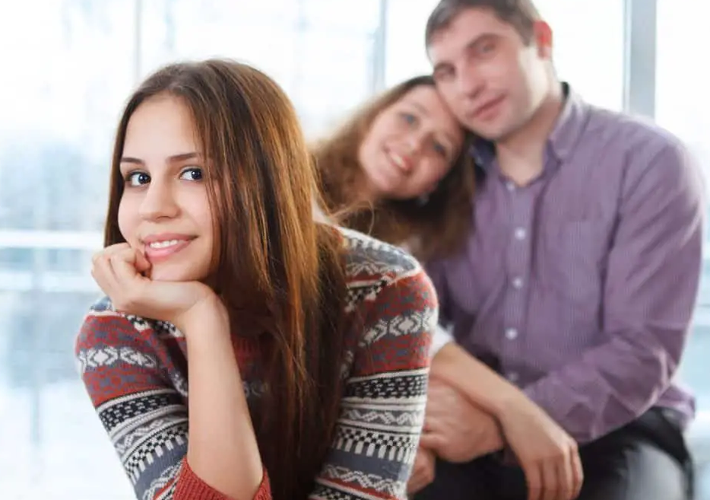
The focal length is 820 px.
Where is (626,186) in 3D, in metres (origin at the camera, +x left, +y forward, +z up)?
(-0.43, 1.30, 0.10)

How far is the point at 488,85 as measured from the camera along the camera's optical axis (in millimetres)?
1334

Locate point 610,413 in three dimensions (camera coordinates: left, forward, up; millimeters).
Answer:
(-403, 1304, -258)

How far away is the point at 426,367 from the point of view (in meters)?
1.06

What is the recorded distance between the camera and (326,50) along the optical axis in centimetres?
151

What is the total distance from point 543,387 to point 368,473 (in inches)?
16.4

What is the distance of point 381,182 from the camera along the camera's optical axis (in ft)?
4.43

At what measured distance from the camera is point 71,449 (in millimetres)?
1638

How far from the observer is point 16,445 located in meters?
1.64

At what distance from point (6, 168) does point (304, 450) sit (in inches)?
37.6

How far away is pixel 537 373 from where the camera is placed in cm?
134

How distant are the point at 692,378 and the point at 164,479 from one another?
3.19ft

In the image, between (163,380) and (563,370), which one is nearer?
(163,380)

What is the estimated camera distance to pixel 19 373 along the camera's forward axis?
5.39 ft

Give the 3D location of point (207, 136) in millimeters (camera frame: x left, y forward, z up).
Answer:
(168, 931, 128)

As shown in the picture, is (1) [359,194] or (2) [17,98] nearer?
(1) [359,194]

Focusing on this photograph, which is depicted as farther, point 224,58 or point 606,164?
point 606,164

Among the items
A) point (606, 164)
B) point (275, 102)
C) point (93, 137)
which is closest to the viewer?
point (275, 102)

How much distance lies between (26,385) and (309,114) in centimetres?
79

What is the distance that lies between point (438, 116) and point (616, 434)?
23.1 inches

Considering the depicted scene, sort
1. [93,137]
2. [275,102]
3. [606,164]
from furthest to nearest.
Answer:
[93,137] > [606,164] > [275,102]

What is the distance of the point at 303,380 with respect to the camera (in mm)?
1044

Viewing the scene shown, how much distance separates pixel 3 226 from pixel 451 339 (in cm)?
94
